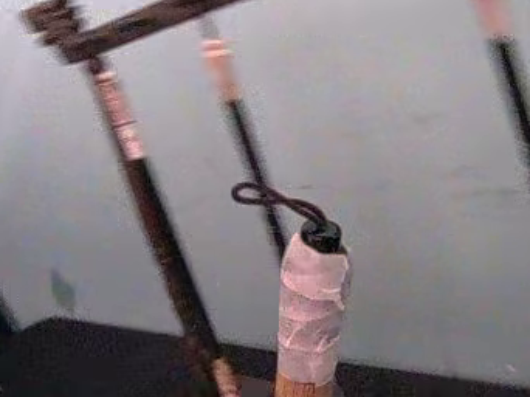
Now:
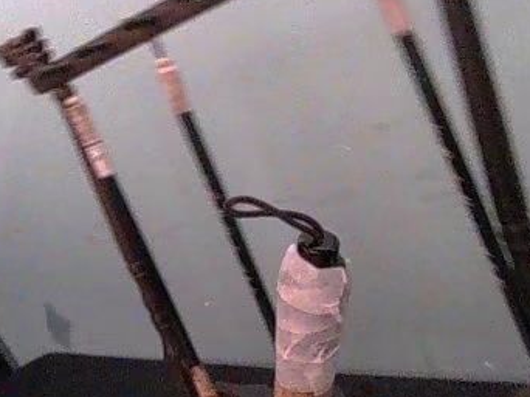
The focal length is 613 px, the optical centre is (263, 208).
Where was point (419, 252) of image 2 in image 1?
[451, 250]
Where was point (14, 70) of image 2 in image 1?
[42, 36]
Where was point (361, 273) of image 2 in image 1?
[387, 266]
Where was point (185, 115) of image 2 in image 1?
[232, 103]
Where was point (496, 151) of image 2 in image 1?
out of view
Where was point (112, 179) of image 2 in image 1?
[143, 161]
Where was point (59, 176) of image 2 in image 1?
[73, 141]
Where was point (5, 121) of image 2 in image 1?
[19, 81]
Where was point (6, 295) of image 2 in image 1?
[11, 256]
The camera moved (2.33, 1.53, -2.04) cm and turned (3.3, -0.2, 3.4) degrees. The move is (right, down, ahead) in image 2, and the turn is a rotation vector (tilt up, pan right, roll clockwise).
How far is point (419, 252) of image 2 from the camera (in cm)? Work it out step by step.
Match in image 1: (451, 250)
Lens distortion: small
Without the rotation = (451, 250) rotated by (-3.3, 0.2, -3.4) degrees = (458, 274)
Parallax in x = 458 - 419 = 39 px
Pixels from centre = 458 - 263 = 195 px
Depth = (focal length * move right - pixels from centre * move ahead) / parallax = (613 * 2.33 - 195 * (-2.04)) / 39 = (1428.29 - (-397.8)) / 39 = 1826.09 / 39 = 46.8 cm
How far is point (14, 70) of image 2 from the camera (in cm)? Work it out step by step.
Match in image 1: (42, 36)
Lens distortion: small
Without the rotation = (42, 36) rotated by (-3.3, 0.2, -3.4) degrees = (39, 87)
Parallax in x = 39 - 14 = 25 px
Pixels from centre = 39 - 263 = -224 px
Depth = (focal length * move right - pixels from centre * move ahead) / parallax = (613 * 2.33 - (-224) * (-2.04)) / 25 = (1428.29 - 456.96) / 25 = 971.33 / 25 = 38.9 cm
